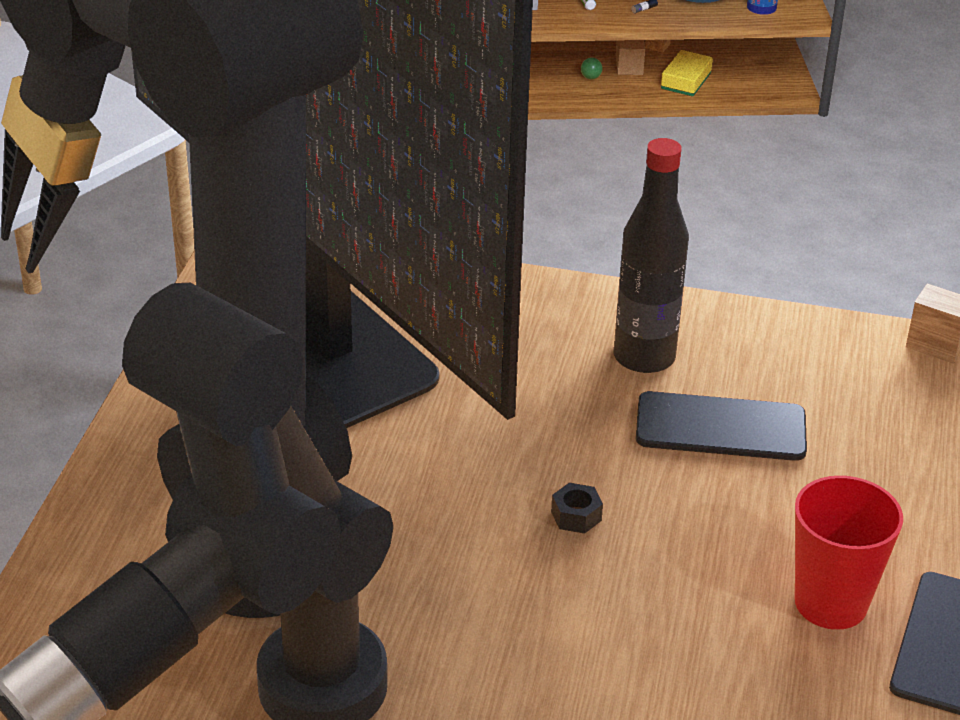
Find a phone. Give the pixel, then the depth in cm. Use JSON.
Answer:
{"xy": [721, 425], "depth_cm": 168.6}

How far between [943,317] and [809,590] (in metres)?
0.393

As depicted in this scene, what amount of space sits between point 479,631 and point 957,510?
442 mm

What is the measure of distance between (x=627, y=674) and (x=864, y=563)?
8.01 inches

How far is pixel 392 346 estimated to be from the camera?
5.788ft

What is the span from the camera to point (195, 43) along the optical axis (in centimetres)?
116.8

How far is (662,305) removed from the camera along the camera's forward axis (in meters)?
1.709

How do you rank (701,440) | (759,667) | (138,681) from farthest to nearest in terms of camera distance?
(701,440) > (759,667) > (138,681)

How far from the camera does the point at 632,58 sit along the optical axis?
3.419 meters

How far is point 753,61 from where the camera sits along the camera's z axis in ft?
11.452

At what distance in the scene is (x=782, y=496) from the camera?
1625 mm

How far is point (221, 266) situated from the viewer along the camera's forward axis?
1306 millimetres

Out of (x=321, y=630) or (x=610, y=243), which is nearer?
(x=321, y=630)

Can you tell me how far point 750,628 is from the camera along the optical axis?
150.0cm

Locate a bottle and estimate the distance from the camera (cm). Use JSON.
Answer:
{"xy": [653, 267], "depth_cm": 168.1}

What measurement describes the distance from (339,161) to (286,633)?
0.413 m

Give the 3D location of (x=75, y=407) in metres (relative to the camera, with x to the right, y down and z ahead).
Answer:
(-0.583, 0.068, 2.681)

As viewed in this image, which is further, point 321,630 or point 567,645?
point 567,645

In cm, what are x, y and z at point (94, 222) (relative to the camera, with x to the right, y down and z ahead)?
(-63.3, -22.6, 305.2)
